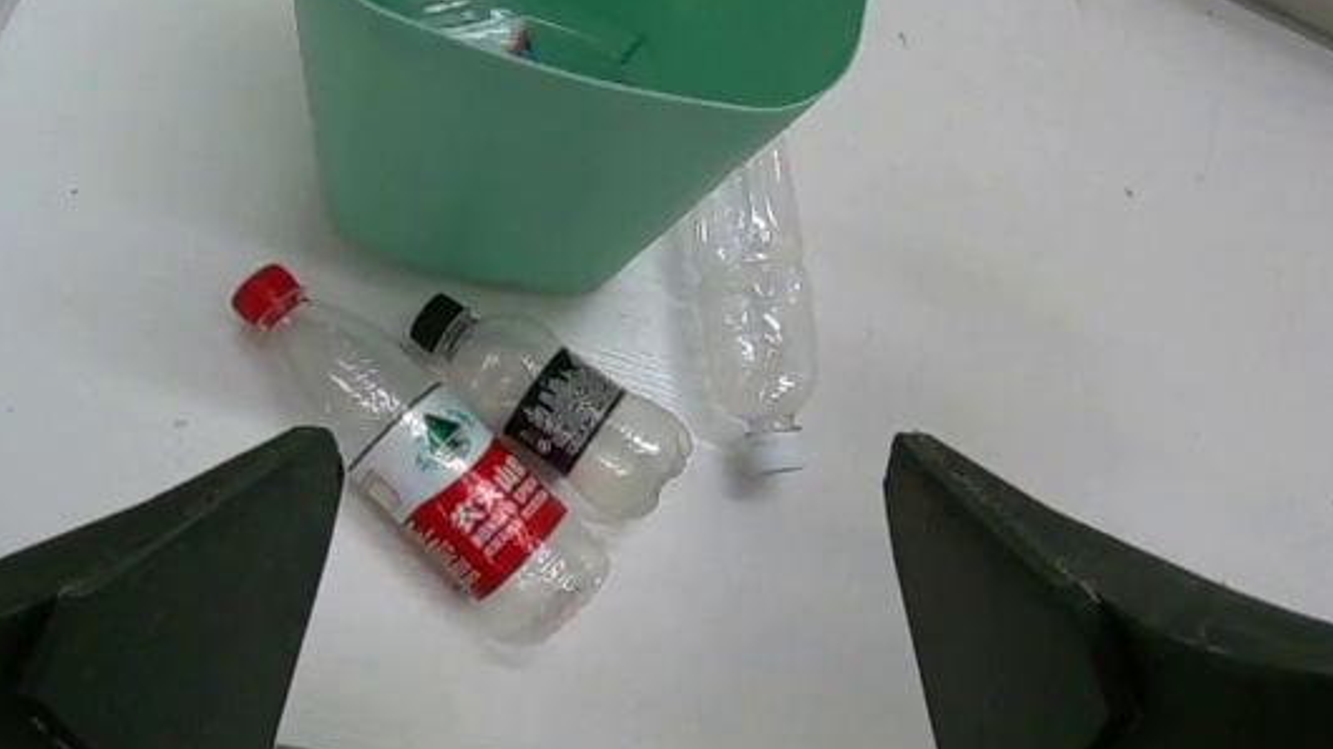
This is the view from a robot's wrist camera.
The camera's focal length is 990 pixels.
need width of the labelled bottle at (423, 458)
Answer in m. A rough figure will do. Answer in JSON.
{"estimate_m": 0.06}
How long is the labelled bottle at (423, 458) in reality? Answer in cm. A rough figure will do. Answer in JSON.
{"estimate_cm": 23}
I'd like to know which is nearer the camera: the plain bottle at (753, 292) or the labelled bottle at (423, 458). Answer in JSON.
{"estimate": "labelled bottle"}
